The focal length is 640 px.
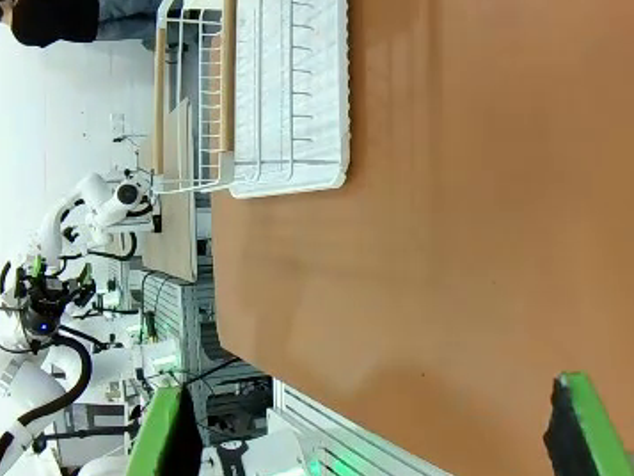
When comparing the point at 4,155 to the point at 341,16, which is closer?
the point at 341,16

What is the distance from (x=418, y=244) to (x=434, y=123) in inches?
4.57

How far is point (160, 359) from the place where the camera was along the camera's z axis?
2.249m

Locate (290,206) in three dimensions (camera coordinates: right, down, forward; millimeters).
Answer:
(-40, -46, 954)

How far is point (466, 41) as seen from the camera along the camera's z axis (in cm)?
52.2

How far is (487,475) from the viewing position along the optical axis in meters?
0.500

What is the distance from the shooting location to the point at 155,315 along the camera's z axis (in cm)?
236.9

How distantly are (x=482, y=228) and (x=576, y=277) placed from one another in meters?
0.114

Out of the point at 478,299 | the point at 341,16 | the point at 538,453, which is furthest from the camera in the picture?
the point at 341,16

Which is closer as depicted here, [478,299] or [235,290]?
[478,299]

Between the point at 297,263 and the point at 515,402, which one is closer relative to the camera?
the point at 515,402

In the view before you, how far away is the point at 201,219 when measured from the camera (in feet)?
6.356

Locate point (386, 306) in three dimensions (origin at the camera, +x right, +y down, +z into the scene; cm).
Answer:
(7.2, 7.1, 66.6)

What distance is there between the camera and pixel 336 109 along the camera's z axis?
0.753m

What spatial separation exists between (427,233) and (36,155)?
3044 mm

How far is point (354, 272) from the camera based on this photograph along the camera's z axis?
74.1 cm

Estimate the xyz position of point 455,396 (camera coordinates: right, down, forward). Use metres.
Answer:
(0.121, 0.141, 0.546)

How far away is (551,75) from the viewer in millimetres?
424

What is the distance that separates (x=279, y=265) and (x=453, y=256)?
487 millimetres

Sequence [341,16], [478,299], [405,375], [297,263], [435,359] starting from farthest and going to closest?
1. [297,263]
2. [341,16]
3. [405,375]
4. [435,359]
5. [478,299]

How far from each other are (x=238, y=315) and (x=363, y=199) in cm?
57.5

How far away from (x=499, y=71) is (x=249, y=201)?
71.2 cm

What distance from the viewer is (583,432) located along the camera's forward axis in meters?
0.124
